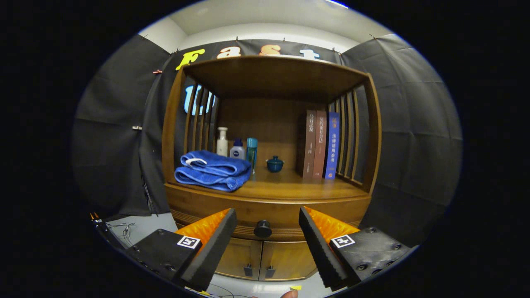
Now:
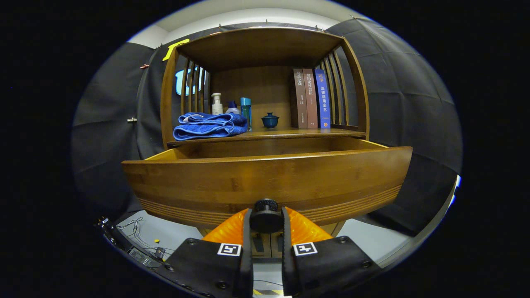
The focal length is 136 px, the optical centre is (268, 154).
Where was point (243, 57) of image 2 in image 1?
[256, 89]
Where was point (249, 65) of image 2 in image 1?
[261, 96]
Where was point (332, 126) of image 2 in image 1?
[336, 176]
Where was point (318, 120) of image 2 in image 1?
[324, 171]
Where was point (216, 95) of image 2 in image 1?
[222, 130]
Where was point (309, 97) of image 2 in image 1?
[319, 145]
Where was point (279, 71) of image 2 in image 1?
[291, 107]
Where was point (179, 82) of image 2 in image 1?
[188, 99]
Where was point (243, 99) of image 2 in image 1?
[250, 140]
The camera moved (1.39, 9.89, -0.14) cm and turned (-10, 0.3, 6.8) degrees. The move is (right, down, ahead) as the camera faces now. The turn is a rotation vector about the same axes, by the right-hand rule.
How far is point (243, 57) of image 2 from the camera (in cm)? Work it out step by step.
Same point in image 1: (256, 89)
Lens distortion: too large to triangulate
Estimated depth ≈ 41.6 cm
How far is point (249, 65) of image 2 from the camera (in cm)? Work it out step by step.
Same point in image 1: (261, 96)
Lens distortion: too large to triangulate
Estimated depth ≈ 50.2 cm
